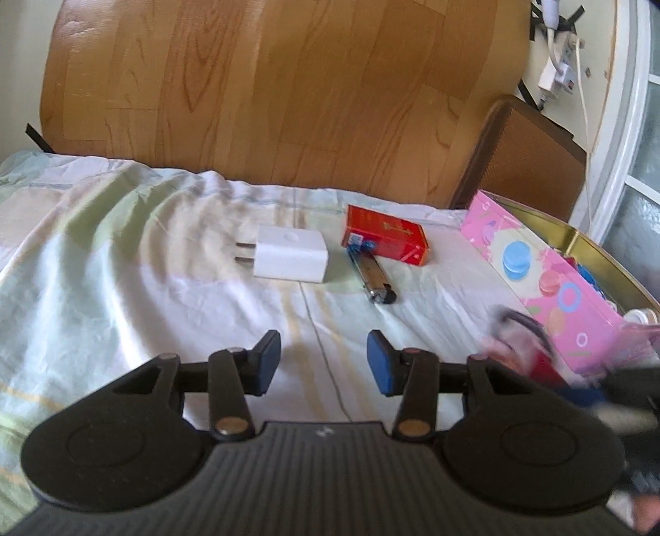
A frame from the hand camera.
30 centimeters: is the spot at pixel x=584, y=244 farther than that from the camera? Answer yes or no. yes
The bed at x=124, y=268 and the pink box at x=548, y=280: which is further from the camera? the pink box
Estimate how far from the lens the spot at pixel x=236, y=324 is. 18.2 centimeters
